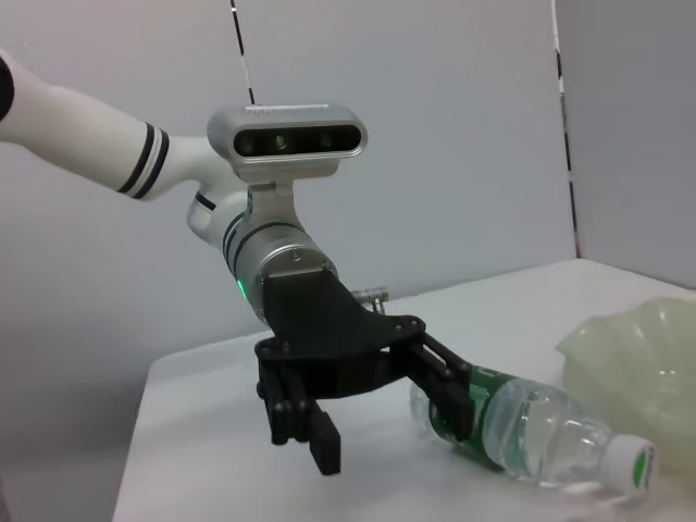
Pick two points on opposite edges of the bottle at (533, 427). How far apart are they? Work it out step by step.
True size ≈ 6.2 cm
Endpoints: (517, 476), (547, 385)
Size in the image = √((547 − 517)² + (476 − 385)²) = 96 px
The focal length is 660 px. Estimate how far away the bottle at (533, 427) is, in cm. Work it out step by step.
Depth = focal length × true size ÷ size in the image = 660 × 6.2 ÷ 96 = 42.6 cm
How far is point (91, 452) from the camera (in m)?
0.857
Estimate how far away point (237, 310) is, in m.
0.872
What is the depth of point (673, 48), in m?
0.678
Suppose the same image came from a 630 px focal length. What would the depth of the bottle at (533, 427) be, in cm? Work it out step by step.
Depth = focal length × true size ÷ size in the image = 630 × 6.2 ÷ 96 = 40.7 cm
